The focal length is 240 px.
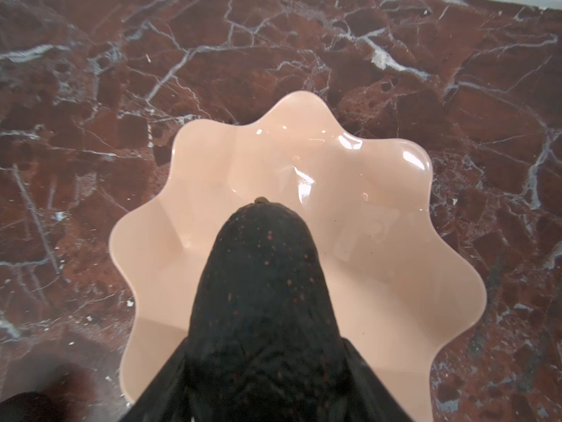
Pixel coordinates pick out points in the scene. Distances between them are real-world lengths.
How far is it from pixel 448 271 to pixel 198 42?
0.34 metres

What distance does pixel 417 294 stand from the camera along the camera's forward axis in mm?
184

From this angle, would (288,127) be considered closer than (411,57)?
Yes

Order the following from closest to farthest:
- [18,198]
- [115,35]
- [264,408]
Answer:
1. [264,408]
2. [18,198]
3. [115,35]

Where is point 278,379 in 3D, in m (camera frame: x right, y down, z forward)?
(-0.001, 0.046, 0.069)

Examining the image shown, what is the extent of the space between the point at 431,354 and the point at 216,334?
16.1 cm

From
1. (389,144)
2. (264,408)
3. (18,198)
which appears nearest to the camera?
(264,408)

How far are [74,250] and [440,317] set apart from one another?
0.33m

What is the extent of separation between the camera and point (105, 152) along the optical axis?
0.26 m

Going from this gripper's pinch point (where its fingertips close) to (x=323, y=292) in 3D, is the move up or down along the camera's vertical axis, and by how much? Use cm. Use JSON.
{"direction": "up", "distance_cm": 2.4}

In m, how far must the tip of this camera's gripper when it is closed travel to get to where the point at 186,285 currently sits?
0.13

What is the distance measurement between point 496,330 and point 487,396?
0.05 m

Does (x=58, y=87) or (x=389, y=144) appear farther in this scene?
(x=58, y=87)

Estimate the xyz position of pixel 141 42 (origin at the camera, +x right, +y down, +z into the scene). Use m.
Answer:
(-0.179, -0.201, 0.290)

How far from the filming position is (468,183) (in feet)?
0.82

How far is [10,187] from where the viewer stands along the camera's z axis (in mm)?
248

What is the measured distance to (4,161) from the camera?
255mm

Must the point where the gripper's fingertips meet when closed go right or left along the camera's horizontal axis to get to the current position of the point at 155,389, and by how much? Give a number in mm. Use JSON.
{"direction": "left", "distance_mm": 27}

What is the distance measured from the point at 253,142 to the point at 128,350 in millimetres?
177

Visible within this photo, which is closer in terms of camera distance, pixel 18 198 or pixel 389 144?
pixel 389 144

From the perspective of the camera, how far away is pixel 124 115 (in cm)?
26.8

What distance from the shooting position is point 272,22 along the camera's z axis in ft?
0.97

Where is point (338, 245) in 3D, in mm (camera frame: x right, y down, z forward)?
(51, 30, 223)

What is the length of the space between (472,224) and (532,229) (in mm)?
52

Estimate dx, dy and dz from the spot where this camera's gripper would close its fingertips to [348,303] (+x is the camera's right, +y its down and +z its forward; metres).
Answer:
(0.065, 0.023, 0.115)

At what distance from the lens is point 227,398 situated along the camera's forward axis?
0.222 feet

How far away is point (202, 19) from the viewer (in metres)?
0.30
